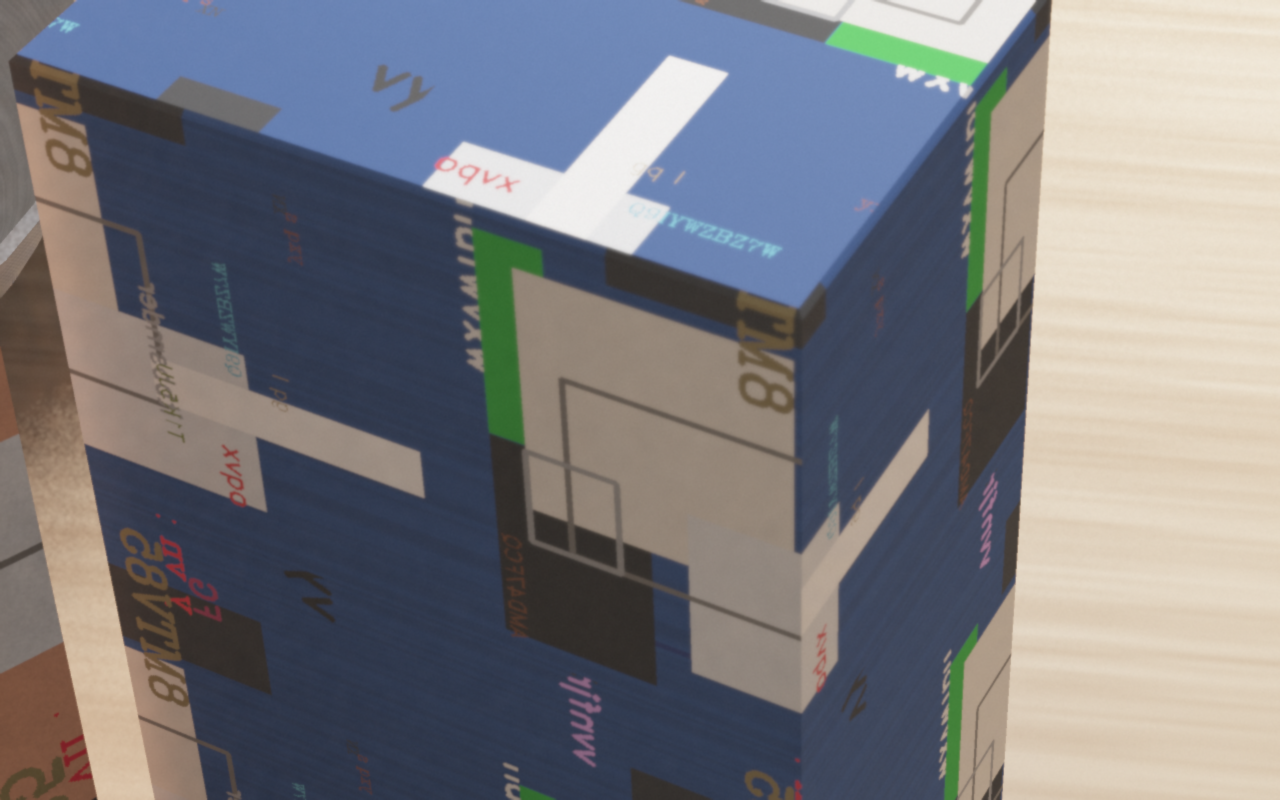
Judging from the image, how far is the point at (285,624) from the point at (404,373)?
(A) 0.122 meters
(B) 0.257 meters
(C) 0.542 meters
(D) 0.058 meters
D
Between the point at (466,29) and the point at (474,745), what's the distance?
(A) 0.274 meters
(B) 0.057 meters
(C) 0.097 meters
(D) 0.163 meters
C
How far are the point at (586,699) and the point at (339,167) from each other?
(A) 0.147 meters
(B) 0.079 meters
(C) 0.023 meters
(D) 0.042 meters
B
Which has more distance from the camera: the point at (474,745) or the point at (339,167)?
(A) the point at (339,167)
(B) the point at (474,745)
B
